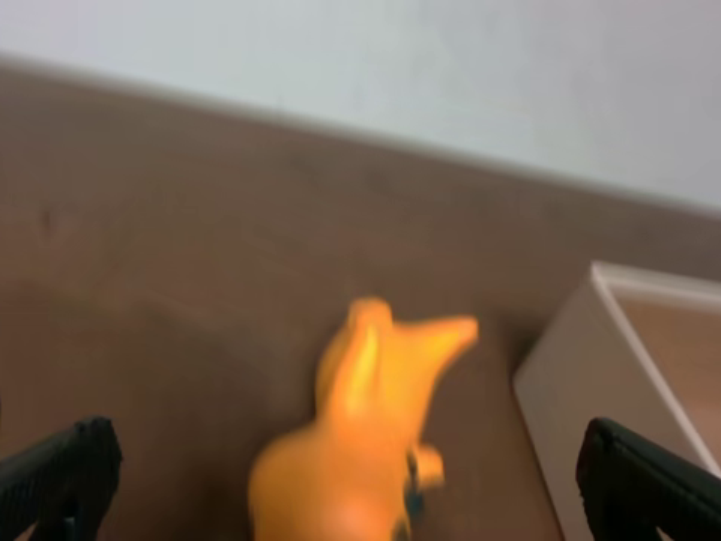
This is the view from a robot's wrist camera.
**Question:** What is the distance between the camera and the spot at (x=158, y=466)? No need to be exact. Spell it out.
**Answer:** Two hundred twenty-nine millimetres

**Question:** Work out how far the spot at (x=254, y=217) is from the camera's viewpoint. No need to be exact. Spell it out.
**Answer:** Four hundred five millimetres

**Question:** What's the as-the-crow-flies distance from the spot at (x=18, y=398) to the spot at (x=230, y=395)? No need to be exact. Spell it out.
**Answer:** One hundred five millimetres

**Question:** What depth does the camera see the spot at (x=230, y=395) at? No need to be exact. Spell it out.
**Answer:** Two hundred sixty-nine millimetres

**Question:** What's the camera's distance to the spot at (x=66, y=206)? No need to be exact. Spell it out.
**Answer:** Three hundred sixty millimetres

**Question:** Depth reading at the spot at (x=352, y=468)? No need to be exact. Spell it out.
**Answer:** One hundred eighty-three millimetres

